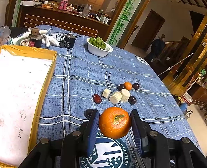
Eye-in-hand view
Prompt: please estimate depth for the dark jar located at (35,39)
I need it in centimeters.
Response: 33.5 cm.

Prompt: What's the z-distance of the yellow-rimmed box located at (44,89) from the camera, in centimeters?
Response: 20.1 cm or so.

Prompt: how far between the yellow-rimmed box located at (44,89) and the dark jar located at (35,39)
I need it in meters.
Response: 0.263 m or so.

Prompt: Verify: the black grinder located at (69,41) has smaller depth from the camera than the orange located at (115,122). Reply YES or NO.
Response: NO

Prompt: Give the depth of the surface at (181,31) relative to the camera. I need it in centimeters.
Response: 368.8 cm.

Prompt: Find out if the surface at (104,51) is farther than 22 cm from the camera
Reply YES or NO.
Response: YES

